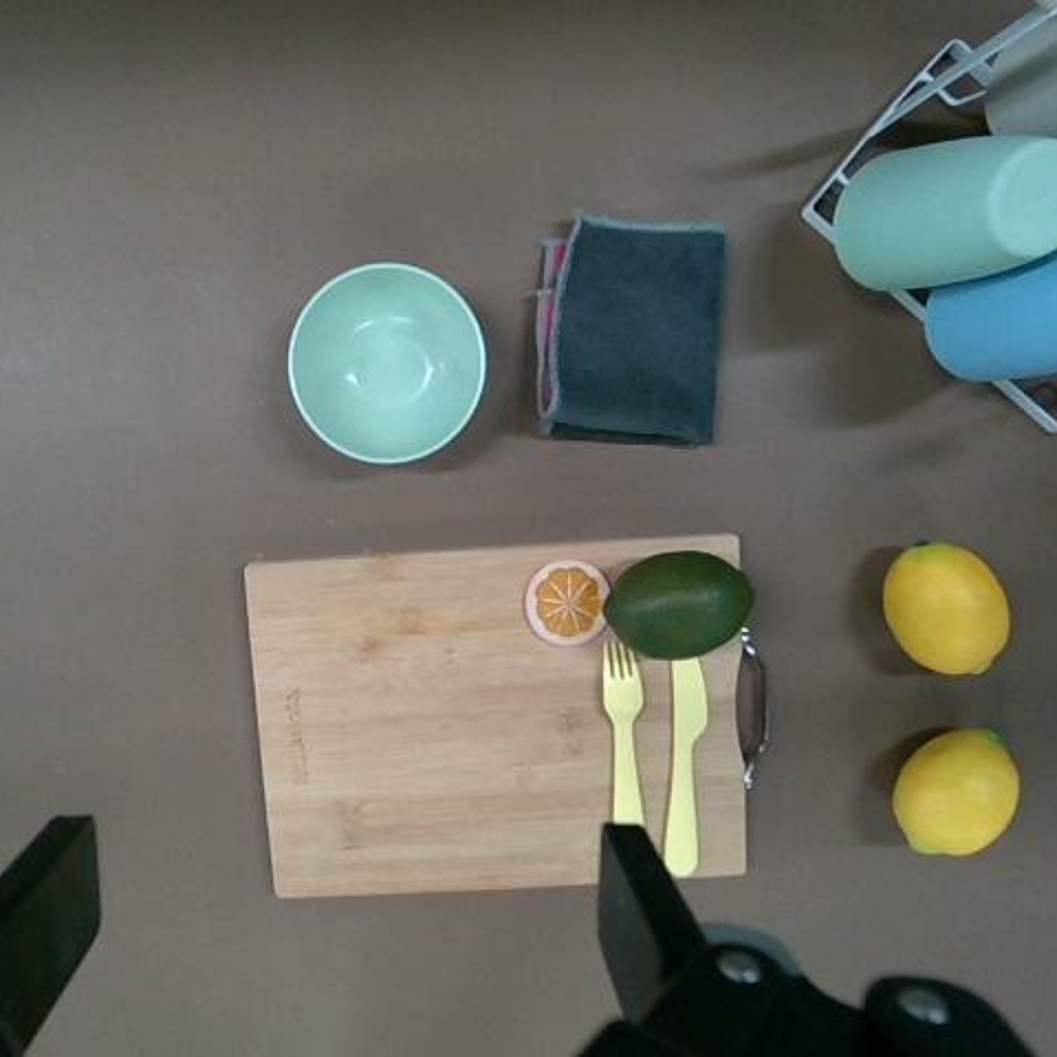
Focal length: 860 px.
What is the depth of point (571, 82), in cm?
54.8
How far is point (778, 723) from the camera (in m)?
0.585
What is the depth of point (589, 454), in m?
0.571
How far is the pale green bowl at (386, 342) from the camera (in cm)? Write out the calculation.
Real size ≈ 12.2 cm
Opposite edges: (387, 263), (387, 463)
Size in pixels = 463 − 263 = 200 px
Distance = focal length × real size / size in pixels = 860 × 12.2 / 200 = 52.5 cm
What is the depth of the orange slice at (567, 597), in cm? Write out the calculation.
Real size ≈ 5.6 cm
Opposite edges: (567, 560), (567, 644)
Size in pixels = 644 − 560 = 84 px
Distance = focal length × real size / size in pixels = 860 × 5.6 / 84 = 57.3 cm
